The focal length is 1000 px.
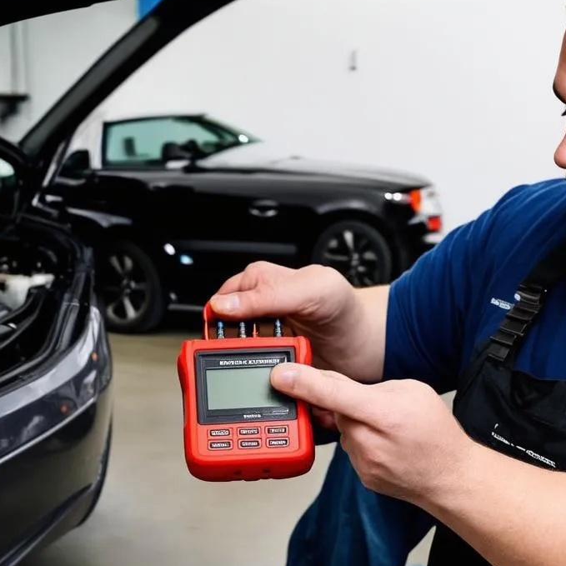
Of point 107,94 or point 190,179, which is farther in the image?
point 190,179

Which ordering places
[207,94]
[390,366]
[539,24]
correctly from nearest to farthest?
[390,366]
[539,24]
[207,94]

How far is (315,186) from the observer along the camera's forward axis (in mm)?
4927

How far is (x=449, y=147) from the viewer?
6883 mm

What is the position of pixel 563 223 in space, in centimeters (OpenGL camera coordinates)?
(39, 8, -139)

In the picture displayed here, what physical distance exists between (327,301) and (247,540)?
1.57m

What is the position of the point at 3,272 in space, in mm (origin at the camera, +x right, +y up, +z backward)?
(-807, 29, -2881)

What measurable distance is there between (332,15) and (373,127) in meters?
0.85

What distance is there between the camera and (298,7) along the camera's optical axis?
721 centimetres

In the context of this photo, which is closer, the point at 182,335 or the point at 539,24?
the point at 182,335

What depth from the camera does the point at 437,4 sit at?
675 centimetres

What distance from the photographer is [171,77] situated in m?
7.73

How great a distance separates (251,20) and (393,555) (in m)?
6.36

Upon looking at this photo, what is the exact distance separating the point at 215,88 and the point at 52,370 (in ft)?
18.6

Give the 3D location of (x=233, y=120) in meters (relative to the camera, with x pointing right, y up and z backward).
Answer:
(-0.37, 1.24, -7.60)

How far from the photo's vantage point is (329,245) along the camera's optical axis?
492 cm

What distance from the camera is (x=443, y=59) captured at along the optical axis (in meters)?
6.79

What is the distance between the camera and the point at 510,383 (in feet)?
4.16

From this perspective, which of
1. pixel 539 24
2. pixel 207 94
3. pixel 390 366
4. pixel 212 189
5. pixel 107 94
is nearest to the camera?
pixel 390 366

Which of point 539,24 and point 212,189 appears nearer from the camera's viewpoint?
point 212,189

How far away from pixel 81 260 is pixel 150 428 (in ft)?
3.44

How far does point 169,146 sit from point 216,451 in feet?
13.6

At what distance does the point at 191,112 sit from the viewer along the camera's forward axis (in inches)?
302
